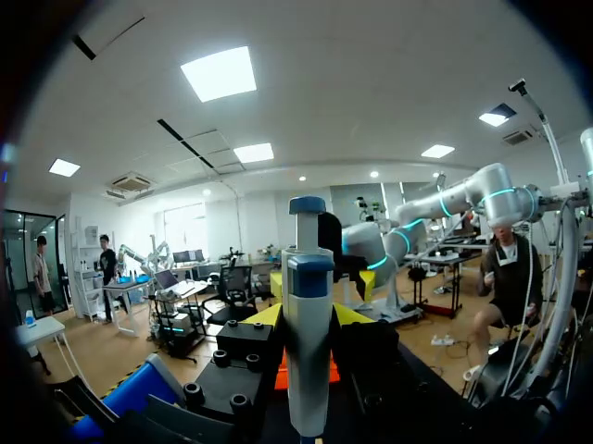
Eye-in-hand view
What's the camera depth reading for pixel x=145, y=164 (metres)?
Answer: Looks like 2.27 meters.
Please tell me the depth of pixel x=434, y=87 as seen from the camera. Measure in metres.
Answer: That's 1.41 meters.
closer one? pixel x=437, y=166 / pixel x=402, y=285
Answer: Pixel x=402, y=285 is nearer the lens.
Which is further off, pixel x=343, y=214 or pixel x=411, y=343?
Answer: Pixel x=343, y=214 is the farther one.
Tell me how far into the scene pixel x=201, y=218 sits, measured from the camera. Measure in metres.
Answer: Pixel x=201, y=218 sits about 5.05 meters away.
